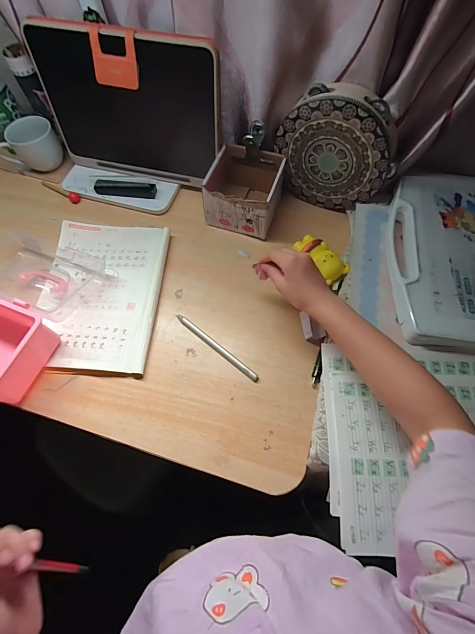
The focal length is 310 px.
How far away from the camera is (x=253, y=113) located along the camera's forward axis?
19.64 inches

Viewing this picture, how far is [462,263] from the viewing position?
422 millimetres

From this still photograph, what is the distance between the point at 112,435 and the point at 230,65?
535 mm

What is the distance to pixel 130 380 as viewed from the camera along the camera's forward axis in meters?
0.433

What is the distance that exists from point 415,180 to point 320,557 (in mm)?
516

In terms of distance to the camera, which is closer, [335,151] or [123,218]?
[335,151]

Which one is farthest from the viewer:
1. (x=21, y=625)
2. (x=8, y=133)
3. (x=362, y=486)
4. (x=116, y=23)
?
(x=8, y=133)

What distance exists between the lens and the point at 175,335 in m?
0.463

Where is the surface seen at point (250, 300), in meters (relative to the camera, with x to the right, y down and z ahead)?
(0.020, -0.026, 0.485)

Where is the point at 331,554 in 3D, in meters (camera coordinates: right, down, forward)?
(0.093, 0.233, 0.308)

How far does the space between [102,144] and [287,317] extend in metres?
0.472

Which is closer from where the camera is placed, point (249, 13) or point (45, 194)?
point (249, 13)

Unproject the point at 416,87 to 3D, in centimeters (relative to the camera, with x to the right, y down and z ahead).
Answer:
(22.5, -28.7, 39.3)

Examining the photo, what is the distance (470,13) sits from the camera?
0.325m

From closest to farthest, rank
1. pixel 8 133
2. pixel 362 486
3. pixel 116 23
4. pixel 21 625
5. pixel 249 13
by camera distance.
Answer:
pixel 21 625 → pixel 362 486 → pixel 249 13 → pixel 116 23 → pixel 8 133

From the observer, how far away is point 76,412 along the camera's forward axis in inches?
16.59

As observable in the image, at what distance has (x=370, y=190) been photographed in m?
0.490

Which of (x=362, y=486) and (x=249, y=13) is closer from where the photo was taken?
(x=362, y=486)

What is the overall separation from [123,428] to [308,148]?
48.4 centimetres

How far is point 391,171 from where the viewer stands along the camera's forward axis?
0.479 metres

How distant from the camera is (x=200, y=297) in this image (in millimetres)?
494

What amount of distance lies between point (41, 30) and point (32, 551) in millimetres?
655

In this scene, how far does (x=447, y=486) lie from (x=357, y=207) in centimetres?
42.3
